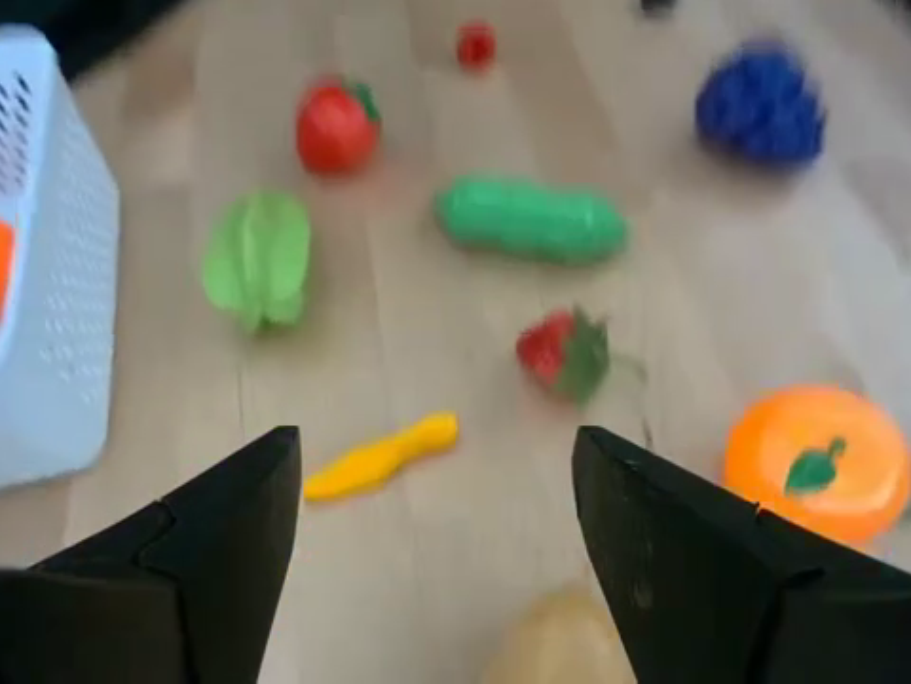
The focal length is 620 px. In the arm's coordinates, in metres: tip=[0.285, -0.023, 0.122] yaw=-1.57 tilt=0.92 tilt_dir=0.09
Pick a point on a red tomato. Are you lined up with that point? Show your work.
Red tomato: pixel (338, 116)
Going straight down, the gripper lands at: (455, 595)
Offset right in the image ~ -0.045 m
Offset up in the image ~ 0.216 m
Image right, in the arm's axes = (cos(yaw), sin(yaw)) = (cos(-1.57), sin(-1.57)) = (0.001, -1.000)
Image up, in the arm's axes = (-sin(yaw), cos(yaw)) = (1.000, 0.001)
Move = offset right * image right + offset up * image up = -0.045 * (0.001, -1.000) + 0.216 * (1.000, 0.001) = (0.216, 0.045) m
New position = tip + move = (0.285, -0.023) + (0.216, 0.045) = (0.501, 0.022) m
Length of the move = sqrt(0.216**2 + 0.045**2) = 0.221 m
Lined up (within 0.02 m)? 0.221 >= 0.02, so no
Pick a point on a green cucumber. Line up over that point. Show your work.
Green cucumber: pixel (507, 215)
Going straight down, the gripper lands at: (455, 595)
Offset right in the image ~ 0.032 m
Offset up in the image ~ 0.155 m
Image right, in the arm's axes = (cos(yaw), sin(yaw)) = (cos(-1.57), sin(-1.57)) = (0.001, -1.000)
Image up, in the arm's axes = (-sin(yaw), cos(yaw)) = (1.000, 0.001)
Move = offset right * image right + offset up * image up = 0.032 * (0.001, -1.000) + 0.155 * (1.000, 0.001) = (0.155, -0.032) m
New position = tip + move = (0.285, -0.023) + (0.155, -0.032) = (0.440, -0.055) m
Length of the move = sqrt(0.155**2 + (-0.032)**2) = 0.158 m
Lined up before moving (within 0.02 m)? 0.158 >= 0.02, so no
